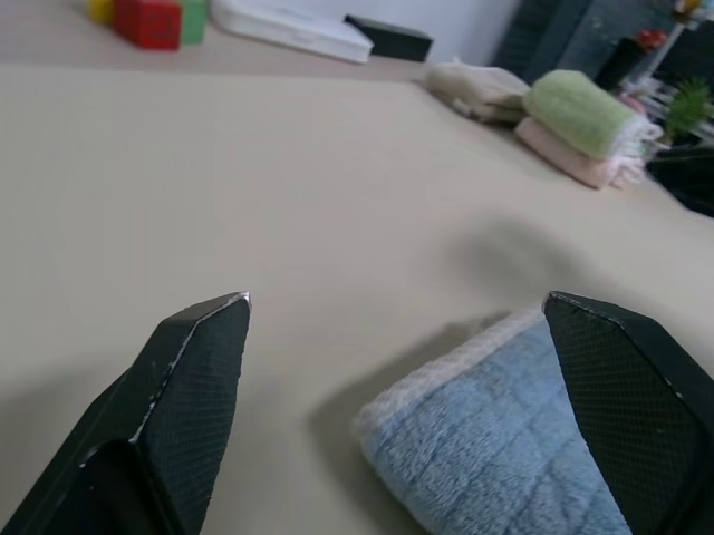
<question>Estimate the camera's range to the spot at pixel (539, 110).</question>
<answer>about 19.9 inches</answer>
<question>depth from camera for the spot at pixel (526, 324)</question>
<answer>about 7.9 inches</answer>
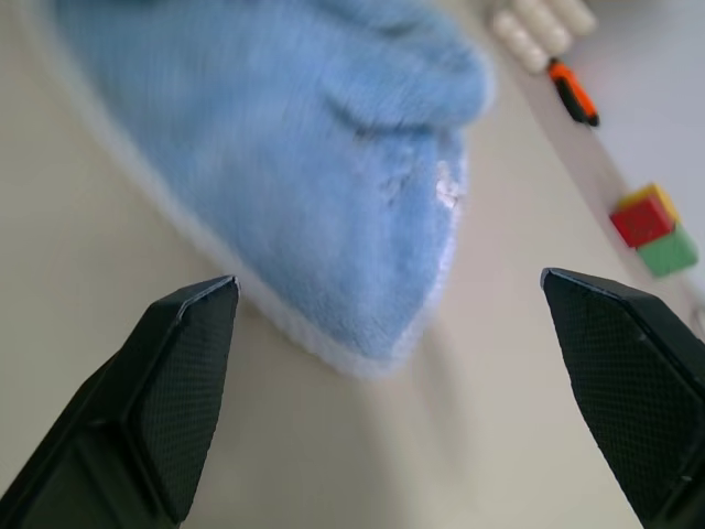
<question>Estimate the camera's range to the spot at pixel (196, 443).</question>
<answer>about 2.9 inches</answer>
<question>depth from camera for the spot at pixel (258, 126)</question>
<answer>about 6.0 inches</answer>
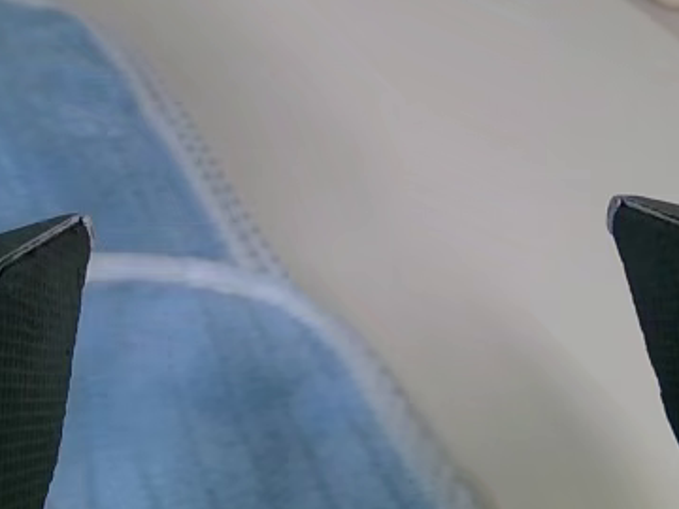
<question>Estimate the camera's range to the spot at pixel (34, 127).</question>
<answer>about 9.5 inches</answer>
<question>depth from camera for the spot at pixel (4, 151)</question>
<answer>about 9.1 inches</answer>
